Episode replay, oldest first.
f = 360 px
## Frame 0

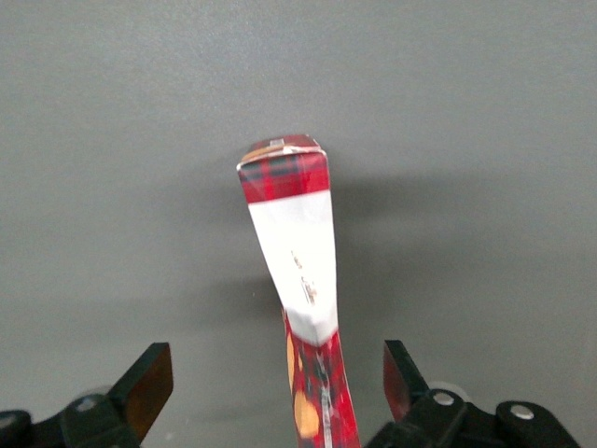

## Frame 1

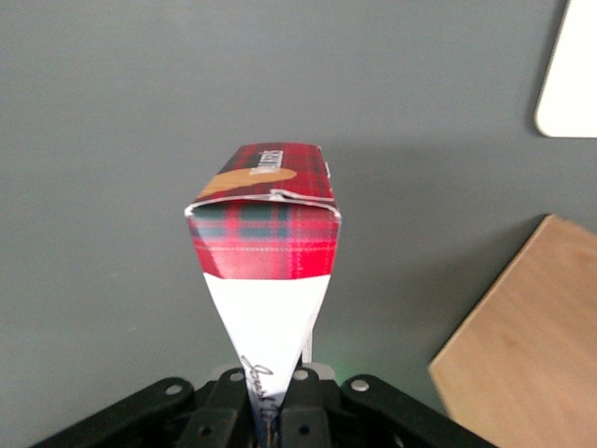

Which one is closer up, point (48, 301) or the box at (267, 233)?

The box at (267, 233)

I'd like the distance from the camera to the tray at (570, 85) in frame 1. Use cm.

Around 48 centimeters

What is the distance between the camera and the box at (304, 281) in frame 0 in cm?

Around 18 centimeters

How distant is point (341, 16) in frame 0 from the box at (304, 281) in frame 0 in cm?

Around 18 centimeters

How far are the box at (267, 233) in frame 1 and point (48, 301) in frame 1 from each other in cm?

Around 65 centimeters

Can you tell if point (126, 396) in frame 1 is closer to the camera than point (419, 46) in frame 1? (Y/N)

N

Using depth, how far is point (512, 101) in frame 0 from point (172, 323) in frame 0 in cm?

Around 31 centimeters

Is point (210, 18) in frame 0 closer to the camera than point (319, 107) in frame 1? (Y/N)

Y

